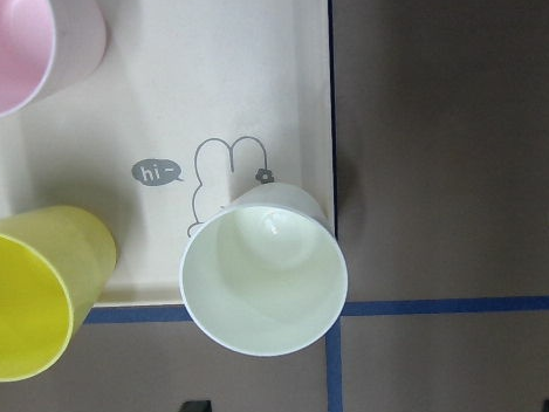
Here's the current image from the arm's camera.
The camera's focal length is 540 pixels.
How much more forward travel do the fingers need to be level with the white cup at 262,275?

Approximately 171 mm.

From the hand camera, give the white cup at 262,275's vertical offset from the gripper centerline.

2 mm up relative to the gripper axis.

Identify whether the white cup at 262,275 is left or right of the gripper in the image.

That's left.

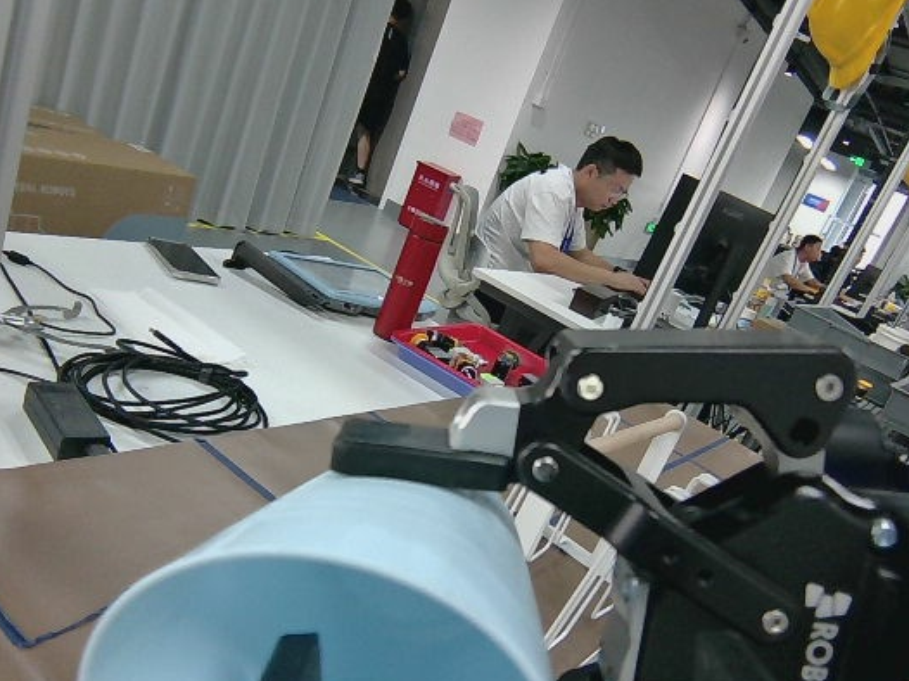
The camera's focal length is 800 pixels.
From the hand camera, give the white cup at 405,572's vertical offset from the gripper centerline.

27 mm up relative to the gripper axis.

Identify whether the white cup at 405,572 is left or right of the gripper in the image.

That's left.

